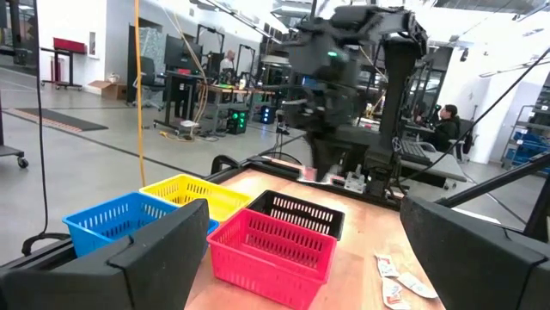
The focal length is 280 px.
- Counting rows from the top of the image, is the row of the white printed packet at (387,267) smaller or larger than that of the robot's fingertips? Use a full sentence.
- The row number is larger for the white printed packet at (387,267).
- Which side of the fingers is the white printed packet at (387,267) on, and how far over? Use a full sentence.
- The arm's lateral step to align the jaws with the white printed packet at (387,267) is 16.8 cm to the right.
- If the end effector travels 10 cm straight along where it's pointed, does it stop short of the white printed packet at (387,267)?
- yes
